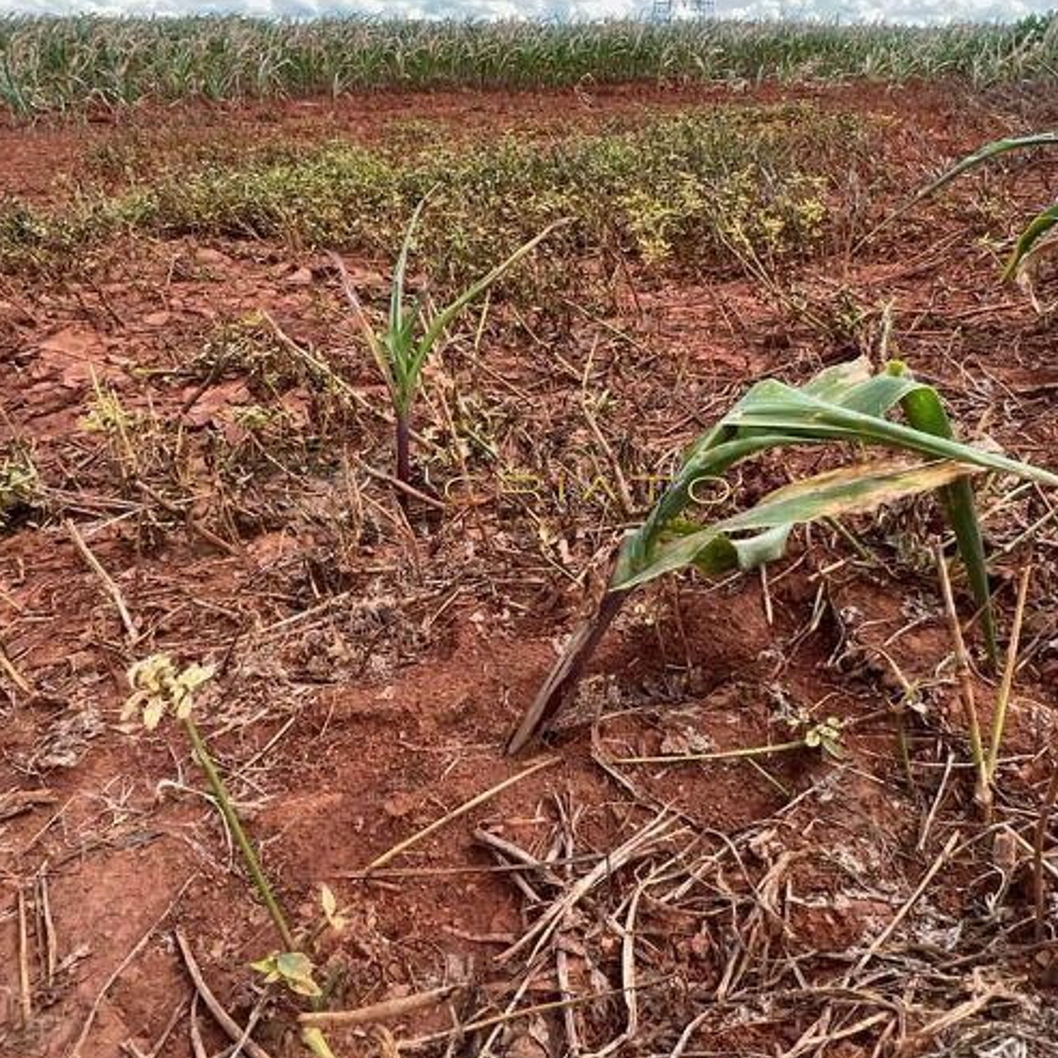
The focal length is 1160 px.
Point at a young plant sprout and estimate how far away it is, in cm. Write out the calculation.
Position in the image: (816, 497)
Endpoints: (508, 745), (951, 429)
Size in the image = √((951 − 508)² + (745 − 429)²) = 544 px
Physical size ≈ 31.6 cm
Depth = focal length × physical size / size in the image = 1160 × 31.6 / 544 = 67.4 cm
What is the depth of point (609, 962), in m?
0.690
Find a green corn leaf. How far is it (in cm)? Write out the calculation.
Position in the image: (781, 521)
Endpoints: (613, 581), (975, 465)
Size in the image = √((975 − 613)² + (581 − 465)²) = 380 px
Physical size ≈ 22.3 cm
Depth = focal length × physical size / size in the image = 1160 × 22.3 / 380 = 68.1 cm
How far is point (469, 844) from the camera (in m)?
0.775
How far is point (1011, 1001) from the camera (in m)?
0.627
